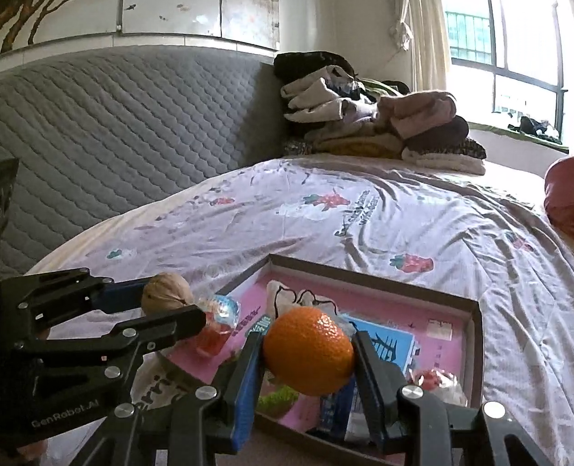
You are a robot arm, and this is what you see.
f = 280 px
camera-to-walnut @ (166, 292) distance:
0.146 metres
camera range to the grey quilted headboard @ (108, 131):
0.683 metres
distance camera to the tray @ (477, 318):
0.255 metres
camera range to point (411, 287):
0.321 metres
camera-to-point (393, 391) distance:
0.072 metres
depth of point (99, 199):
0.683 metres
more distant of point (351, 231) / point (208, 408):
point (351, 231)
